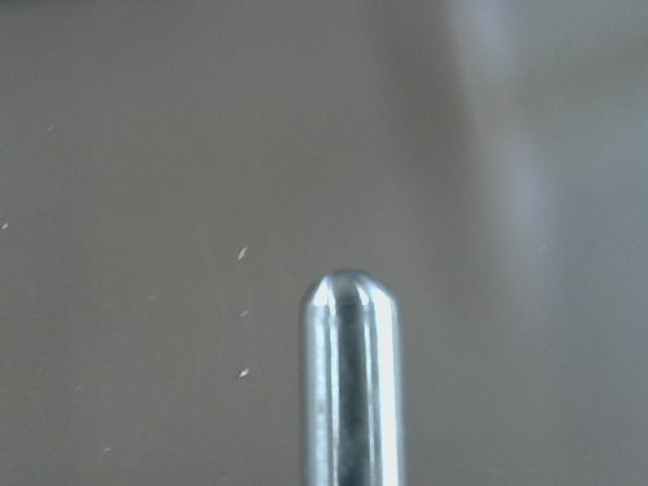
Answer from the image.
Question: Where along the depth axis is point (222, 151), counting from the camera? Answer in centimetres.
Answer: The picture puts point (222, 151) at a depth of 39.4 cm.

Question: Estimate the real-world distance between point (436, 66) and point (522, 468). Answer in centimetres.
Answer: The direct distance between point (436, 66) and point (522, 468) works out to 26.4 cm.

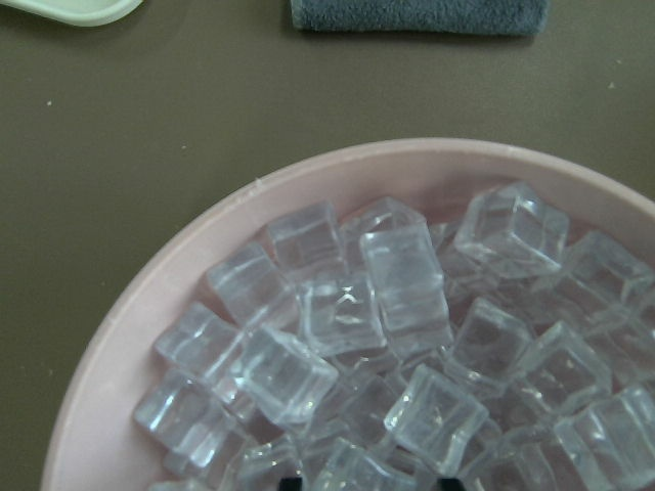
Question: Where along the depth axis is point (238, 303), counting from the camera? Answer in centimetres.
Answer: The picture puts point (238, 303) at a depth of 14.9 cm.

Question: Estimate the real-world distance between point (45, 374) and point (238, 303). Answer in centimetres.
Answer: The direct distance between point (45, 374) and point (238, 303) works out to 13.5 cm.

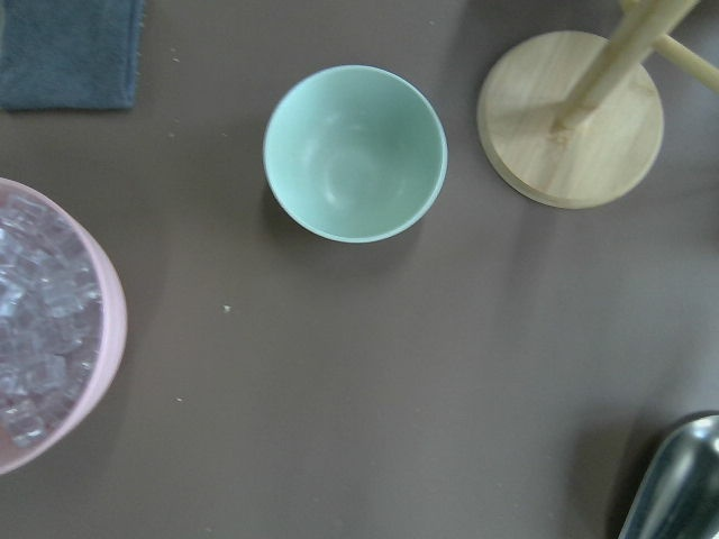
Question: Where along the depth axis is point (504, 137), counting from the camera? Answer in centimetres.
Answer: The picture puts point (504, 137) at a depth of 43.0 cm.

Question: Estimate the real-world distance between point (94, 138) and point (266, 362). Answer in centimetres.
Answer: The direct distance between point (94, 138) and point (266, 362) works out to 24.7 cm.

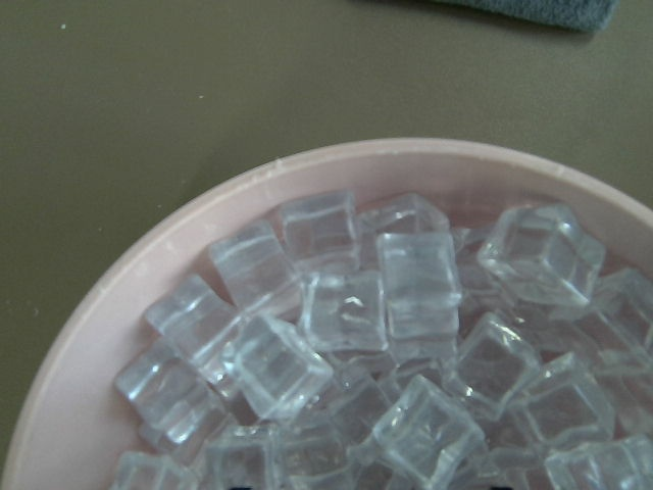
Question: Where along the depth axis is point (549, 438), counting from the camera? Answer in centimetres.
Answer: The picture puts point (549, 438) at a depth of 13.7 cm.

Question: Estimate the real-world distance between point (165, 296) and point (549, 438). Answer in centimetres.
Answer: The direct distance between point (165, 296) and point (549, 438) works out to 11.9 cm.

